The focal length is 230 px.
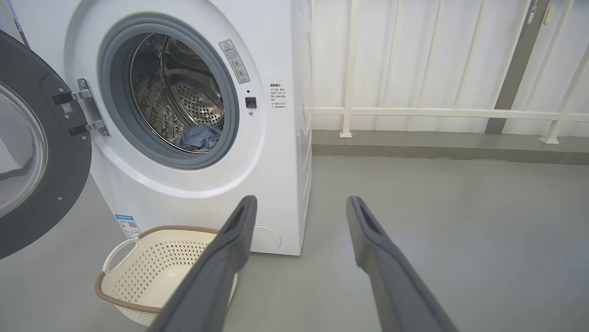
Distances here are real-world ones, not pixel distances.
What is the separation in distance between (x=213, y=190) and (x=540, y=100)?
157.9 centimetres

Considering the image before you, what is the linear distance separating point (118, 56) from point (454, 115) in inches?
54.04

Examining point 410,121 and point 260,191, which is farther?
point 410,121

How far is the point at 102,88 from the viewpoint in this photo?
482 millimetres

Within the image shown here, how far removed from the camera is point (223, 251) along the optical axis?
69 mm

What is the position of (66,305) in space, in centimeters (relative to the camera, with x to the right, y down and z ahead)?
(-58.7, 35.7, 54.4)

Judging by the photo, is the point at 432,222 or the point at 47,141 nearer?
the point at 47,141

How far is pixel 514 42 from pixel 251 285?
4.885ft

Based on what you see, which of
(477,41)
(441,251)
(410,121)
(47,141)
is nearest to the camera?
(47,141)

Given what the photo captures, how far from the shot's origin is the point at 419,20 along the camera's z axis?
100.5cm

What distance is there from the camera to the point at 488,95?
3.677ft

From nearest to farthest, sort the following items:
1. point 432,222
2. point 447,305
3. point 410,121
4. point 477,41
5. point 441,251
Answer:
point 447,305, point 441,251, point 432,222, point 477,41, point 410,121

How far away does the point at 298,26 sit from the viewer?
41.8cm

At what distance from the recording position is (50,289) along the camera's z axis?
0.582 m

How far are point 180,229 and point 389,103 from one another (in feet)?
3.697

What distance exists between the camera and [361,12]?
1.019 m

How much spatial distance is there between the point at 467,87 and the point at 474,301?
104.3cm

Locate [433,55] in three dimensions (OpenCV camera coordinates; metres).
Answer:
(0.663, -0.529, 1.058)

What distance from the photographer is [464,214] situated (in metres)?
0.782

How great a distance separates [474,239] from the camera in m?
0.679

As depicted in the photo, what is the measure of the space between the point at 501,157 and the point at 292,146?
121.4 centimetres

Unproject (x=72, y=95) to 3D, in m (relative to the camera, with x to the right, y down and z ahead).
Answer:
(-0.478, -0.153, 0.463)
